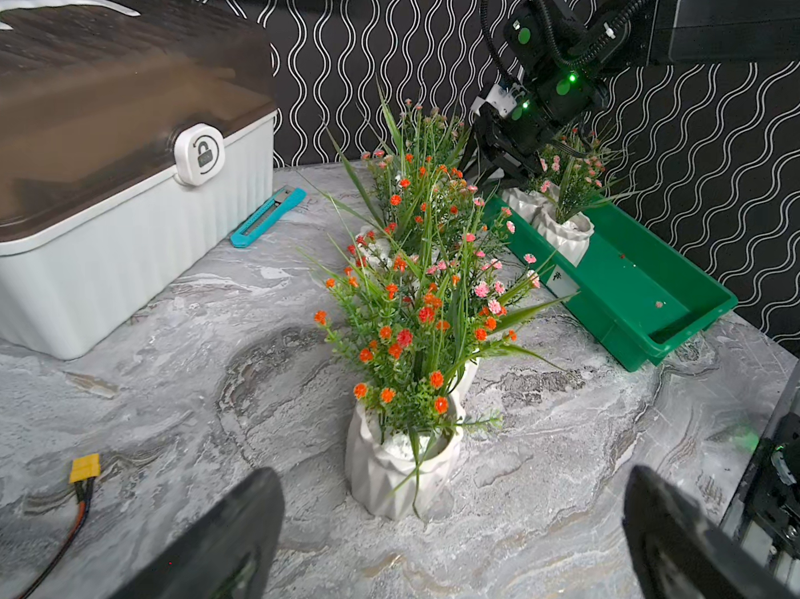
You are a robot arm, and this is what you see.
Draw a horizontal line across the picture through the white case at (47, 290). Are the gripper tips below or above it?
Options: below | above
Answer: below
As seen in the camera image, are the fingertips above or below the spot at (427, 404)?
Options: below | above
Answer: below
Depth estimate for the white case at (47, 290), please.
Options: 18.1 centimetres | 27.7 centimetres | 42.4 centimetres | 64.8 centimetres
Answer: 27.7 centimetres
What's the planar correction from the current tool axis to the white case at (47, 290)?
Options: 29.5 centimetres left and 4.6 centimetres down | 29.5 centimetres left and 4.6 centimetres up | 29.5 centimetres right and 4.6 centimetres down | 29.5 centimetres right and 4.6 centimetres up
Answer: 29.5 centimetres left and 4.6 centimetres down
